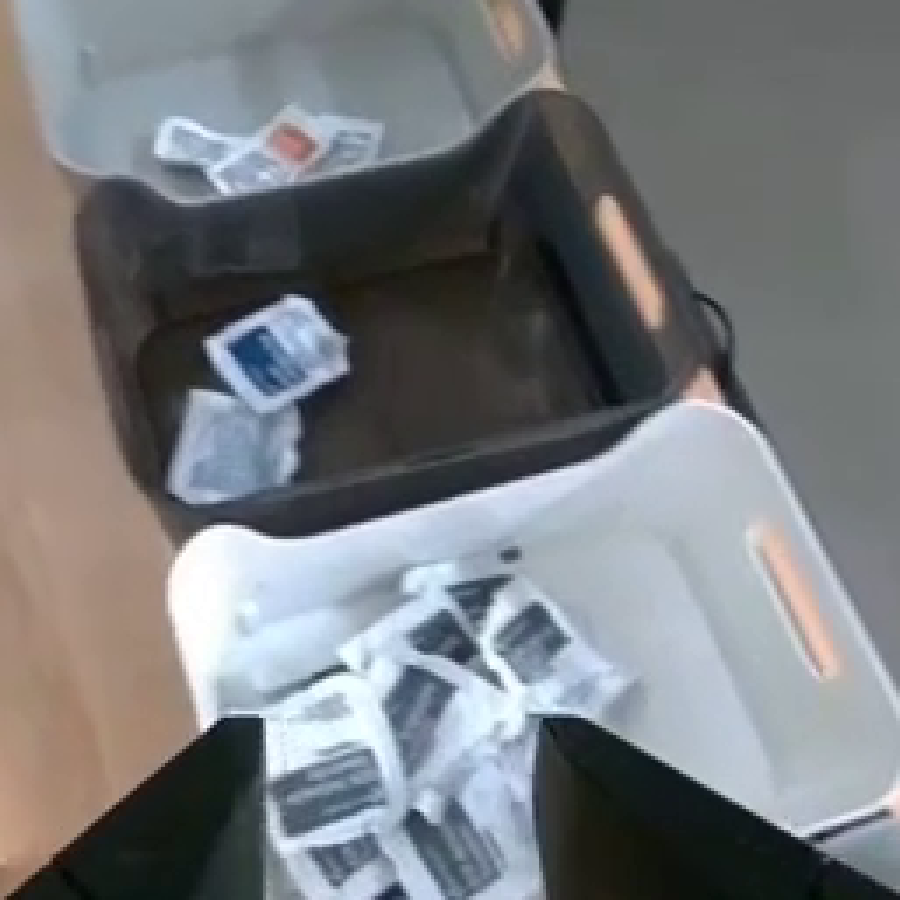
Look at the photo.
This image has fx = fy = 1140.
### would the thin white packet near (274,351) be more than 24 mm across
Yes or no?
yes

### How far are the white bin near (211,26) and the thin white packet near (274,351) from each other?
169 mm

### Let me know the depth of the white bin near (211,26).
510 mm

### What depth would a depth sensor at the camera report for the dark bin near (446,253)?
480 mm

